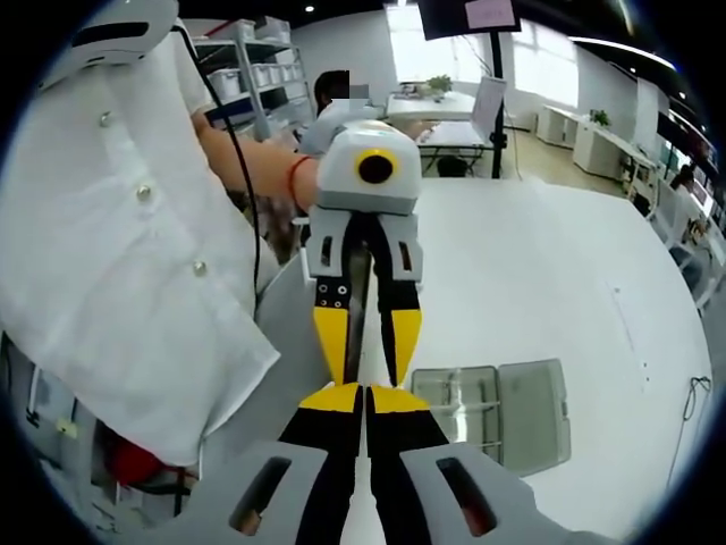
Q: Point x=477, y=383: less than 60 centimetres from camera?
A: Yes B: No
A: A
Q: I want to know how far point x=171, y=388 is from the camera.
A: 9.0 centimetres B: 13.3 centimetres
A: B
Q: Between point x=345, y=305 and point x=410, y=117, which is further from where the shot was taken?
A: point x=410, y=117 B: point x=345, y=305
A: A
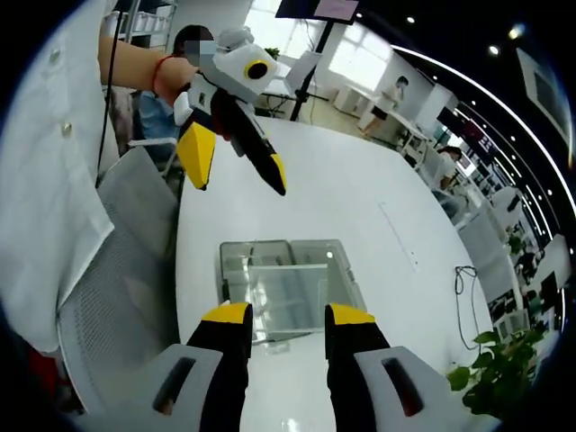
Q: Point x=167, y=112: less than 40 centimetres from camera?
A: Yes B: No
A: B
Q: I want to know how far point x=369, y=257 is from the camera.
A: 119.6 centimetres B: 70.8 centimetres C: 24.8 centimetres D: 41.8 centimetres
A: D
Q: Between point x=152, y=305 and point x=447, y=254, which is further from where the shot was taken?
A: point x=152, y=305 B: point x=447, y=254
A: B
